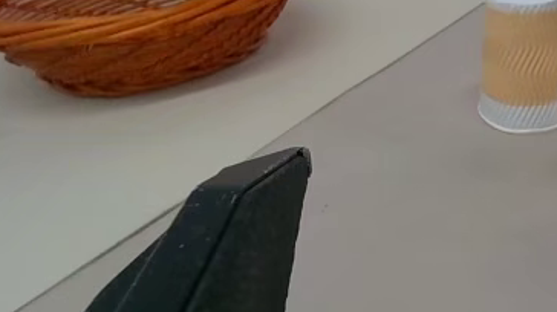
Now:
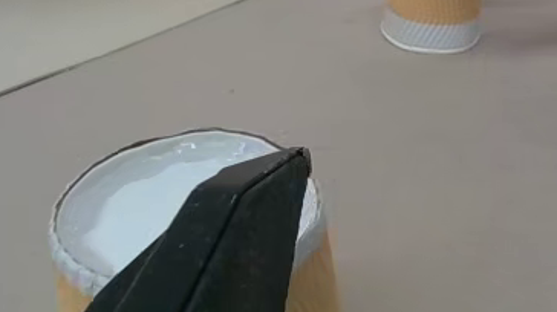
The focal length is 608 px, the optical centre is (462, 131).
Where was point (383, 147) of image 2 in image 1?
[478, 251]
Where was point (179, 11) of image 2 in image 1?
[275, 123]
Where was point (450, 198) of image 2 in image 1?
[549, 303]
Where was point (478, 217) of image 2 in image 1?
out of view
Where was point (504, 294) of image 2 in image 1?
out of view
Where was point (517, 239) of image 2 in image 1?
out of view
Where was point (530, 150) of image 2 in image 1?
out of view
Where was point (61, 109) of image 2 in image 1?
hidden
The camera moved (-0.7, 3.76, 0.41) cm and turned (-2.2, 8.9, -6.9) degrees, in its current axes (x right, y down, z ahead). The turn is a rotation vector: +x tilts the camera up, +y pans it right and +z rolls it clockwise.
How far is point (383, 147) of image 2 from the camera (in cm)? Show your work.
Same point in image 1: (478, 251)
Lens distortion: small
Corrected for the turn = (478, 251) rotated by (2.2, -8.9, 6.9) degrees = (370, 223)
Parallax in y = 223 - 147 = 76 px
Pixels from centre = 223 - 131 = 92 px
Depth = (focal length * move down - pixels from centre * move ahead) / parallax = (608 * 3.76 - 92 * 0.41) / 76 = (2286.08 - 37.72) / 76 = 2248.36 / 76 = 29.6 cm
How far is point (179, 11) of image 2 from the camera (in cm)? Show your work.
Same point in image 1: (275, 123)
Lens distortion: small
Corrected for the turn = (275, 123) rotated by (2.2, -8.9, 6.9) degrees = (169, 69)
Parallax in y = 69 - 11 = 58 px
Pixels from centre = 69 - 131 = -62 px
Depth = (focal length * move down - pixels from centre * move ahead) / parallax = (608 * 3.76 - (-62) * 0.41) / 58 = (2286.08 - (-25.42)) / 58 = 2311.5 / 58 = 39.9 cm
